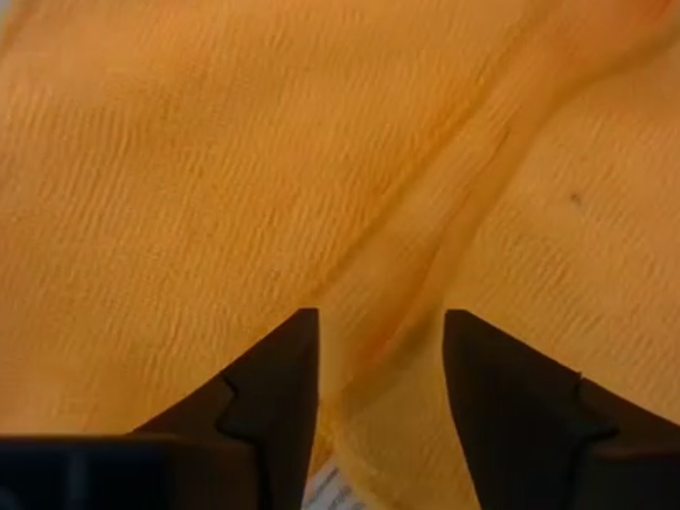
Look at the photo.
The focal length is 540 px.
estimated depth of the surface at [122, 73]: 12.2 centimeters
3D distance between the surface at [585, 164] and the surface at [230, 415]: 9.8 centimeters
depth at the surface at [317, 109]: 12.6 centimeters
camera proximity the surface at [585, 164] vs the surface at [230, 415]: the surface at [230, 415]
the surface at [256, 28] z distance from camera: 12.5 centimeters
